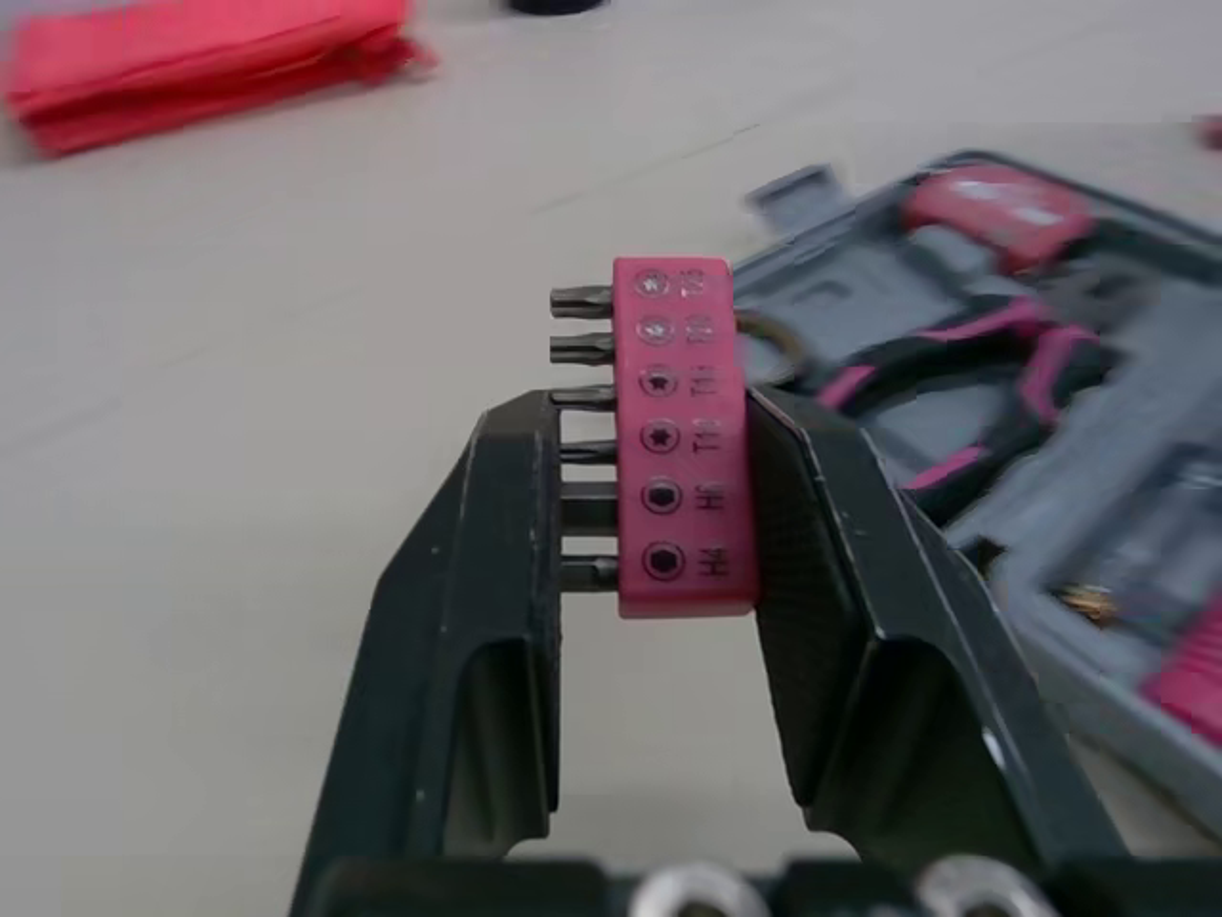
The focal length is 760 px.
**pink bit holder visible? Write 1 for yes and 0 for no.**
1

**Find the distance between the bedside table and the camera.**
not in this picture

